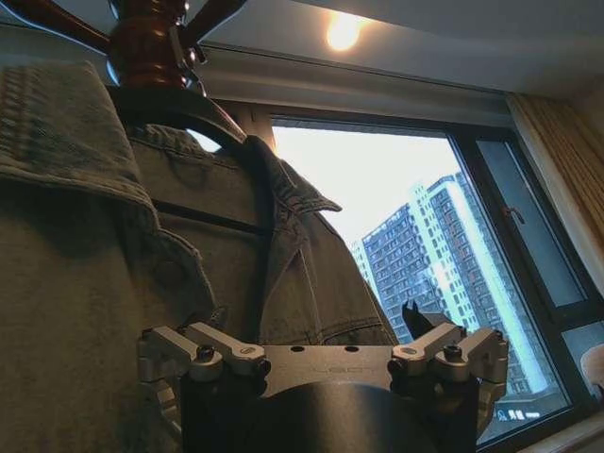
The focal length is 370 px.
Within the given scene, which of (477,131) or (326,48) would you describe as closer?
(326,48)

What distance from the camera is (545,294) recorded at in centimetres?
193.9

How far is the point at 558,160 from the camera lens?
201.1cm

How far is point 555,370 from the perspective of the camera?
69.70 inches

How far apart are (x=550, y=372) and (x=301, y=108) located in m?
1.773

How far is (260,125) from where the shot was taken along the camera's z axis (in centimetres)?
166.4

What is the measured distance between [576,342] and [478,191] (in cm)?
91.8

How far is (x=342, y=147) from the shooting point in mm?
1892

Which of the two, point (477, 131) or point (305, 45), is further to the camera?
point (477, 131)

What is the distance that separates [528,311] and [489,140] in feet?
3.638

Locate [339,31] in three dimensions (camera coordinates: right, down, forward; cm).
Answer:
(18.0, -80.8, 150.6)

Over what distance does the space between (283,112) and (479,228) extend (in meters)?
1.232

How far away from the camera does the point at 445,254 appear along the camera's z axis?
6.101 ft

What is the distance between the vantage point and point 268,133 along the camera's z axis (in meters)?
1.653

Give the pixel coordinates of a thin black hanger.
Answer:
(203, 108)

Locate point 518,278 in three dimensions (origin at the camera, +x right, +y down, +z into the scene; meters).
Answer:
(1.173, 0.262, 1.928)

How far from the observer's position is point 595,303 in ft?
6.745
